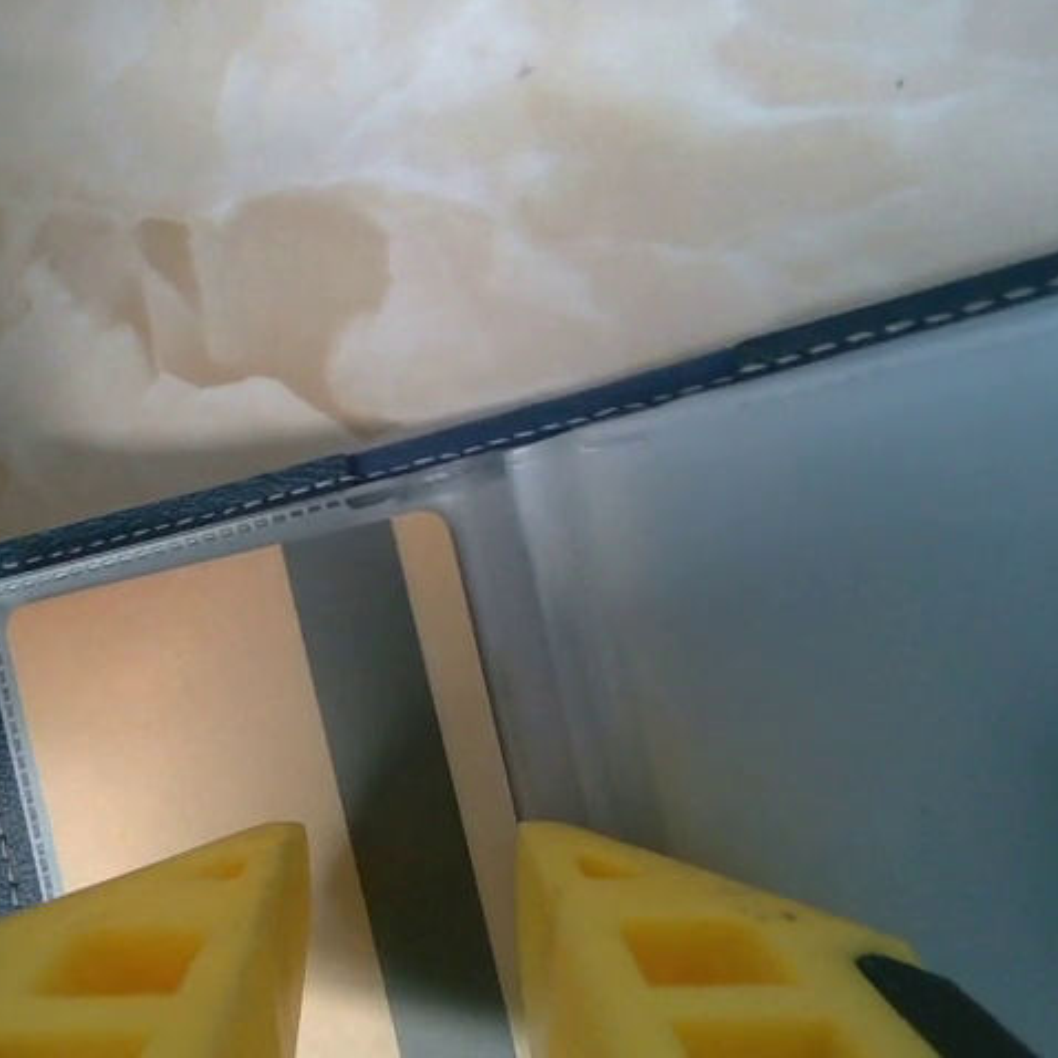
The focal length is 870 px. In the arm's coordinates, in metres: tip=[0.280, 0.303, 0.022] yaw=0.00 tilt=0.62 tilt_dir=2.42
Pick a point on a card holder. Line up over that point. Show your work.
Card holder: pixel (789, 576)
Going straight down, the gripper lands at: (422, 857)
Offset right in the picture ≈ 0.035 m
Offset up in the picture ≈ 0.031 m
Picture right, in the arm's axes = (cos(yaw), sin(yaw)) = (cos(0.00), sin(0.00)) = (1.000, 0.000)
Picture up, in the arm's axes = (-sin(yaw), cos(yaw)) = (0.000, 1.000)
Move = offset right × picture right + offset up × picture up = 0.035 × (1.000, 0.000) + 0.031 × (0.000, 1.000) = (0.035, 0.031) m
Goal = tip + move = (0.280, 0.303) + (0.035, 0.031) = (0.315, 0.334) m
Distance to move = √(0.035² + 0.031²) = 0.047 m
Lined up already (within 0.02 m)? 0.047 ≥ 0.02, so no
